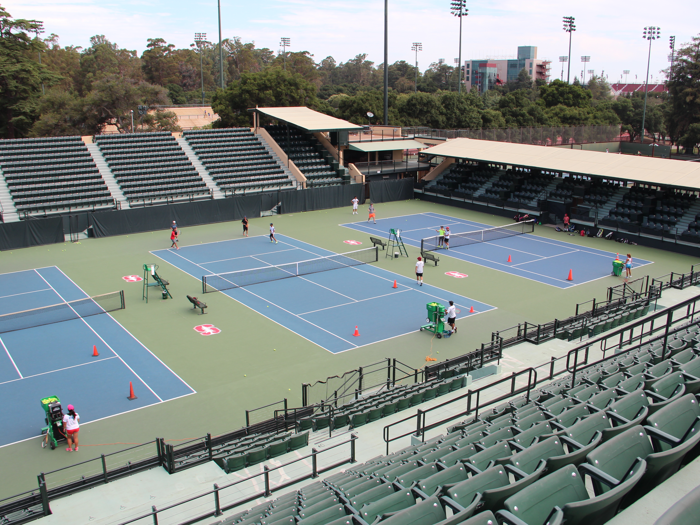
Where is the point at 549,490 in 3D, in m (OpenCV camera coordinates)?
(1.72, 1.97, 5.11)

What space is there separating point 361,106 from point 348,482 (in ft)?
241

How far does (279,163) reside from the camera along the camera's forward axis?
50.9 m

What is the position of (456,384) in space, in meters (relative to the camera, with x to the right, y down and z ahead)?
(3.06, 3.48, 16.97)

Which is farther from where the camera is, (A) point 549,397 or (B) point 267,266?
(B) point 267,266

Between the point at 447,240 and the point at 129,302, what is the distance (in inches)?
713

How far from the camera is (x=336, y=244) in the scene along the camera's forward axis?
36571mm

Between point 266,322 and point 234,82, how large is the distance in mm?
53598

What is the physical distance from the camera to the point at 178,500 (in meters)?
11.9

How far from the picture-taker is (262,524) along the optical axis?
8.06m

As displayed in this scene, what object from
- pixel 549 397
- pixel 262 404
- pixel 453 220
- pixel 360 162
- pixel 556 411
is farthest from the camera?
pixel 360 162

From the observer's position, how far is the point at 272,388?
18.8 meters

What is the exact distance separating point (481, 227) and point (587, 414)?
3435 cm

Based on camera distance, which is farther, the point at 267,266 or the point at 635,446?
the point at 267,266

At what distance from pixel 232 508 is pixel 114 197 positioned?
34.9 meters

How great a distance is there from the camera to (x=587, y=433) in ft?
22.5

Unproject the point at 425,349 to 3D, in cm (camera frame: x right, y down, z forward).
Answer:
(275, 316, 2159)

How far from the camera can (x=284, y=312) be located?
25248mm

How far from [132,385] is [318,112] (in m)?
46.7

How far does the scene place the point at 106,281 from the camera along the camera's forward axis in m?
29.4

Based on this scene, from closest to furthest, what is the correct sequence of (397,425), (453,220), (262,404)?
(397,425) → (262,404) → (453,220)

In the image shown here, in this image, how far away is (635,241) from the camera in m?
36.9

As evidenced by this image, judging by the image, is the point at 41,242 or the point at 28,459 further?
the point at 41,242
